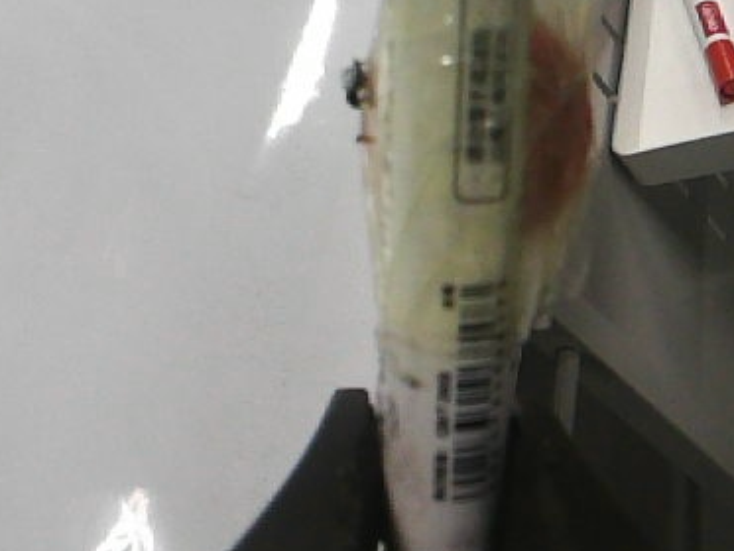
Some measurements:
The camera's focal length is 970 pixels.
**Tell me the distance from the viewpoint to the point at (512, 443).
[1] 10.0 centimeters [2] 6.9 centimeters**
1

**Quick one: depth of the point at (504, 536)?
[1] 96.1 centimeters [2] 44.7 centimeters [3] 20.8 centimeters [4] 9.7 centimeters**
4

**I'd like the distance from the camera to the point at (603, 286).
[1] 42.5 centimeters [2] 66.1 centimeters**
1

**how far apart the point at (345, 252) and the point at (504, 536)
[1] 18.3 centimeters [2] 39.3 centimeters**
1

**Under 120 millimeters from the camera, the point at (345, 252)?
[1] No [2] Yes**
1

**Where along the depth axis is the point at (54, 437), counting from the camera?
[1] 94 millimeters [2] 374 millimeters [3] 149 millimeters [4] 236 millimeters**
4

